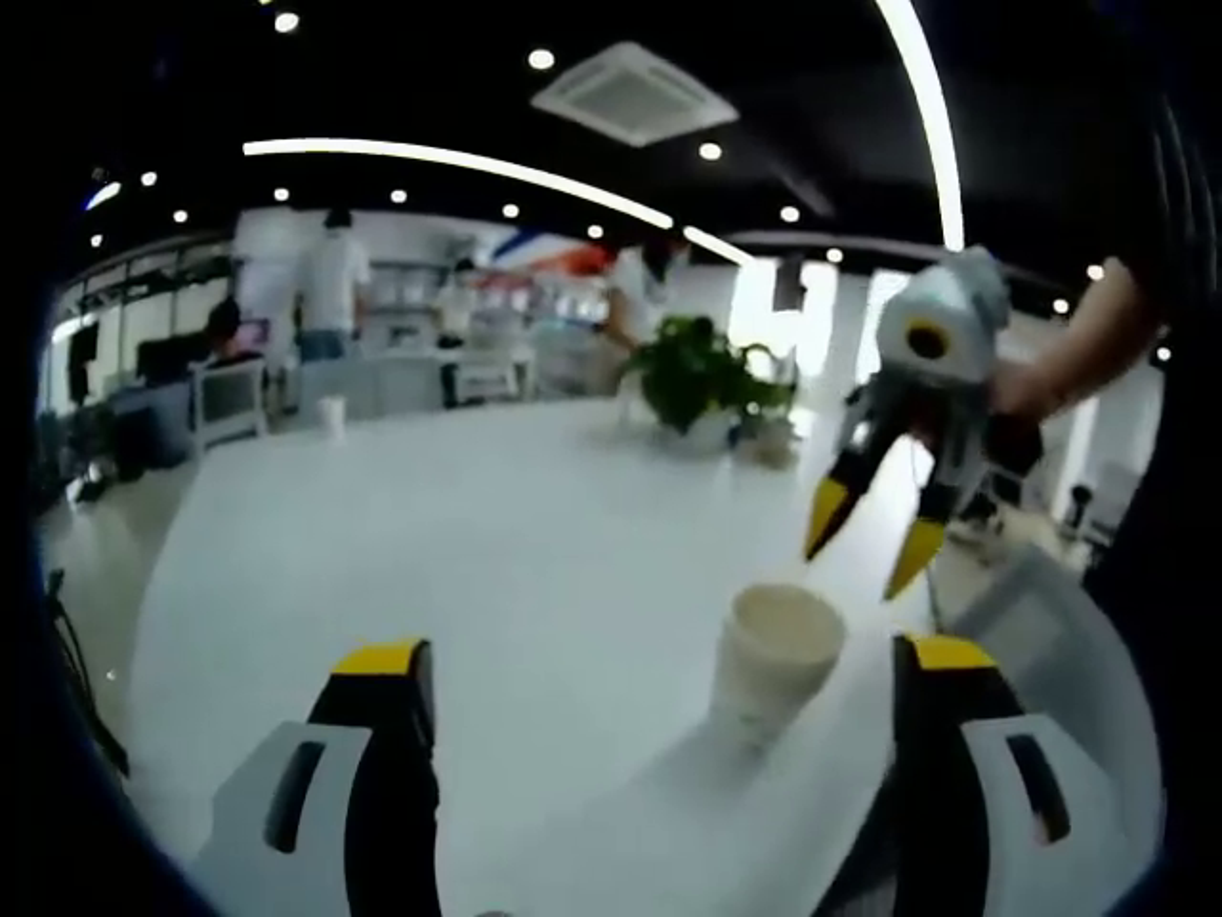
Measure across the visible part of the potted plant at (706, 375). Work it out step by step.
True size: about 27.2 cm
Edge pixels: (653, 412), (752, 344)
Size in the image = sqrt((752 - 653)^2 + (412 - 344)^2) = 120 px
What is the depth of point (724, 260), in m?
5.26
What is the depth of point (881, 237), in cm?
359.8
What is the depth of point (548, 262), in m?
5.01
